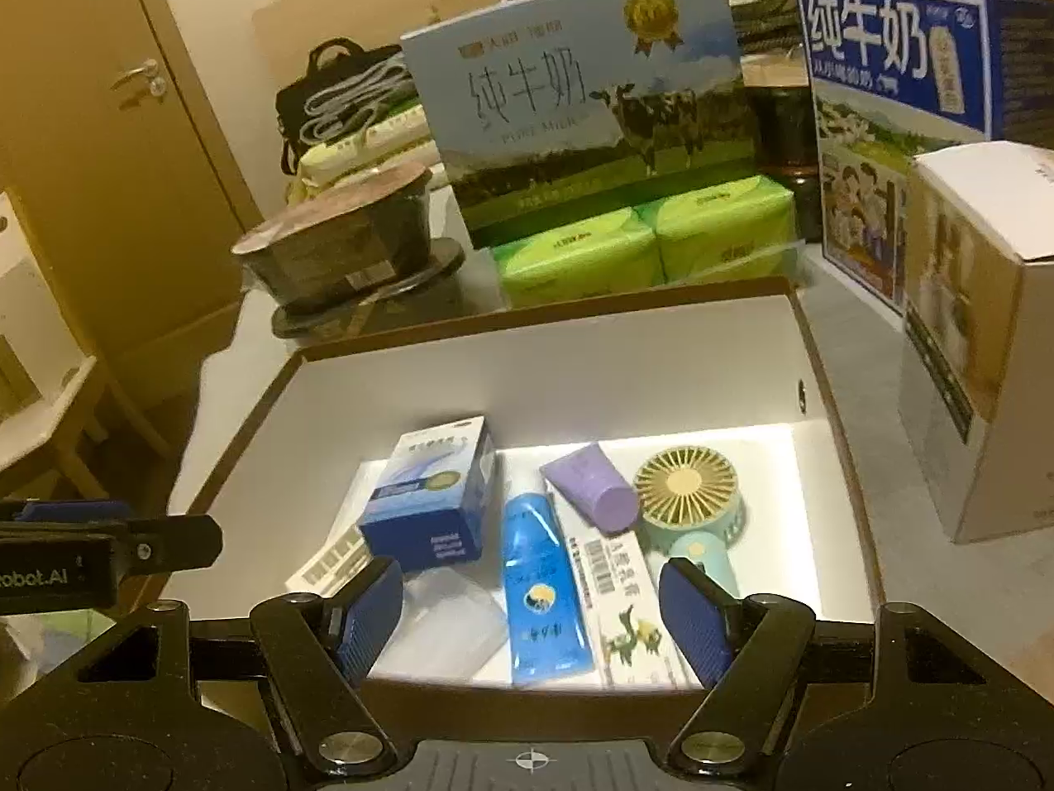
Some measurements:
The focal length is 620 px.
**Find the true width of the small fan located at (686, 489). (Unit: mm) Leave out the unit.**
57

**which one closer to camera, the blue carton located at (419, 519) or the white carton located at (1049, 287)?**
white carton

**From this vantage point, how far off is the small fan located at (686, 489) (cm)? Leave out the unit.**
34.4

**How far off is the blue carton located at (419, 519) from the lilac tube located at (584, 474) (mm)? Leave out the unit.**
102

